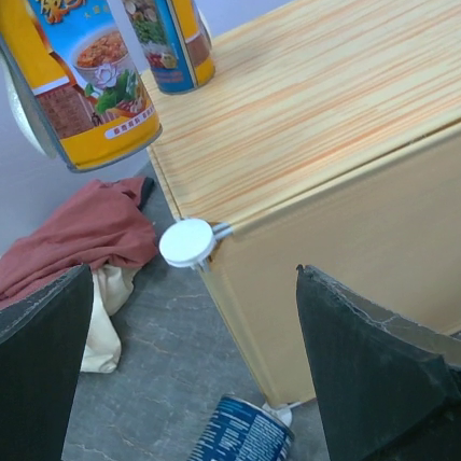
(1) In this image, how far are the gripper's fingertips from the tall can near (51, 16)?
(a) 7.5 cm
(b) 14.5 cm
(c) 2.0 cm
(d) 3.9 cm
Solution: b
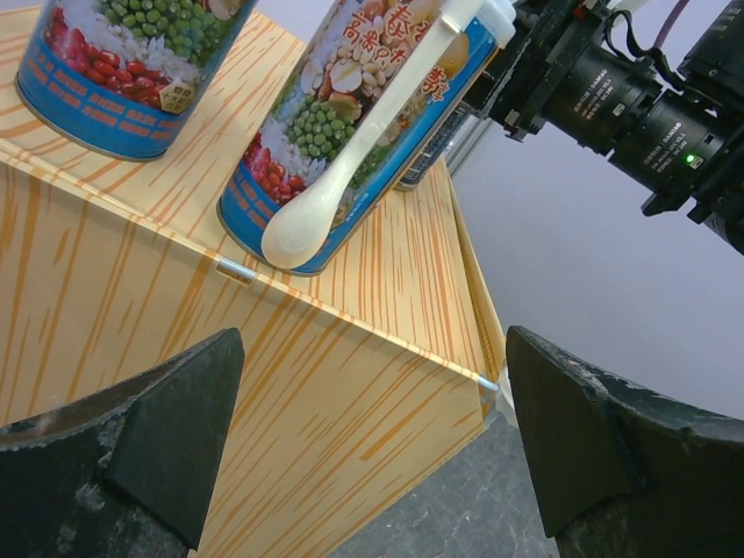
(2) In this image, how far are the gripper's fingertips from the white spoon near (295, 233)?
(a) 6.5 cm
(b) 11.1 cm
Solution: a
